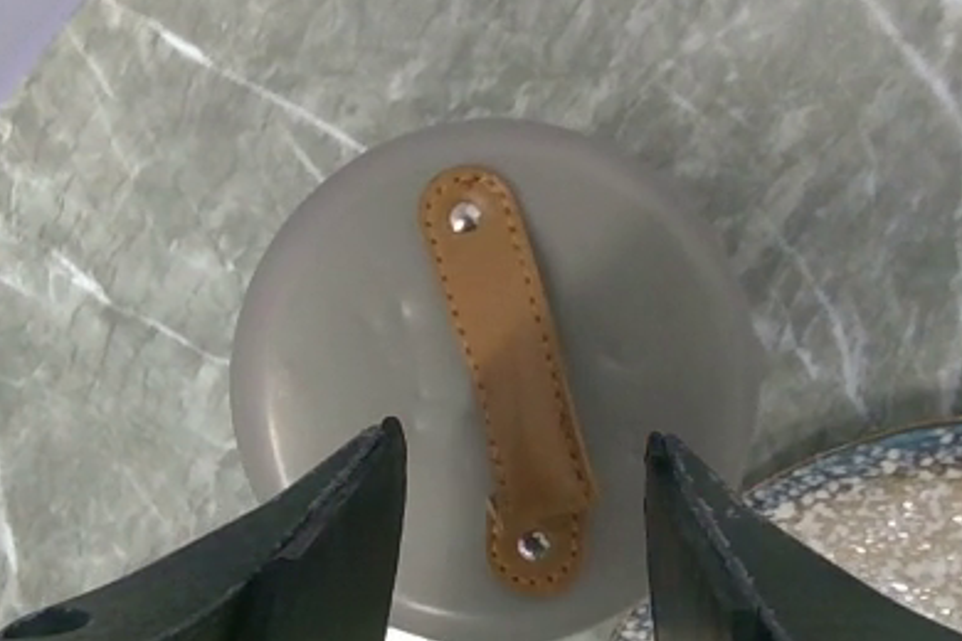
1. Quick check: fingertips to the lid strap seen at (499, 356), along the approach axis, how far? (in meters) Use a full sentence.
The fingertips would draw even with the lid strap seen at (499, 356) after a forward move of 0.030 meters.
